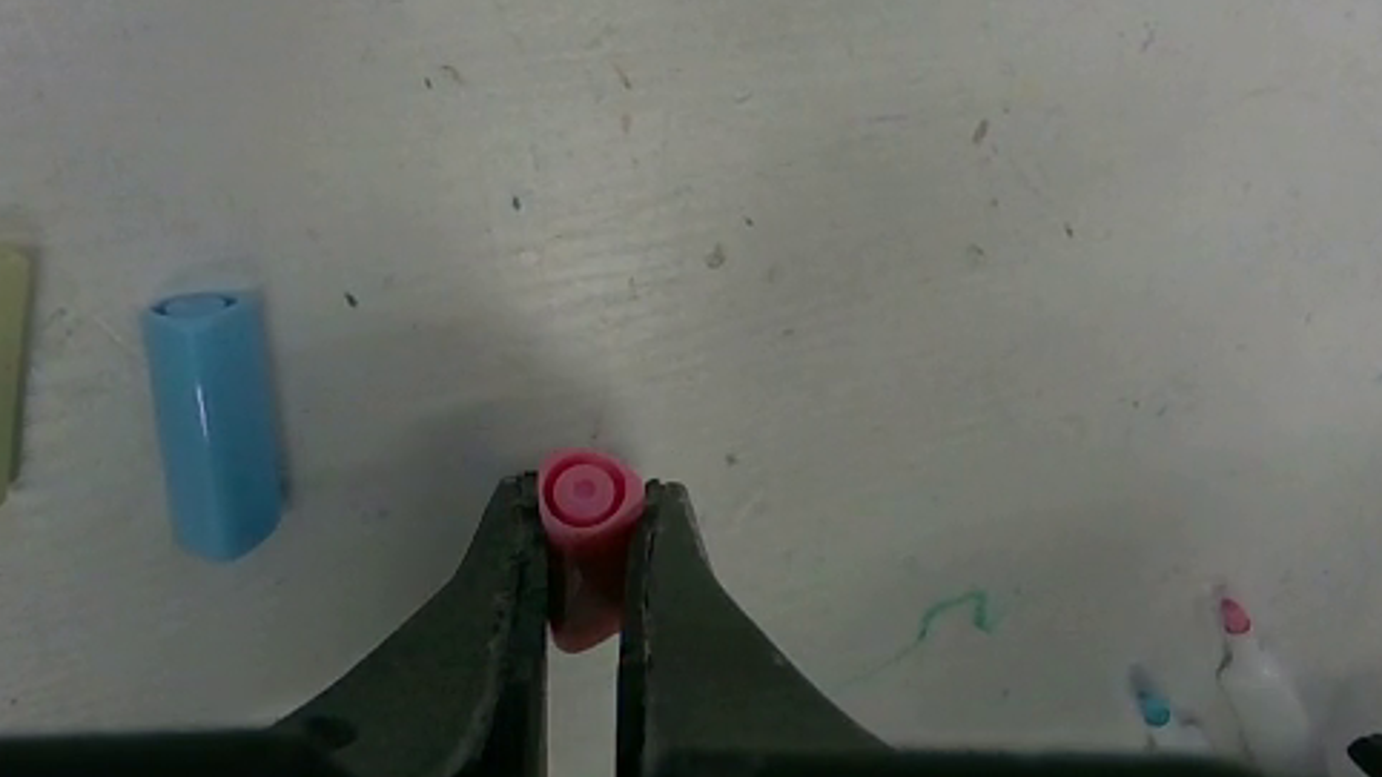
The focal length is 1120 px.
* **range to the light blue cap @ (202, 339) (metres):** 0.128
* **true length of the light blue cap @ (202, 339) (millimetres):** 32
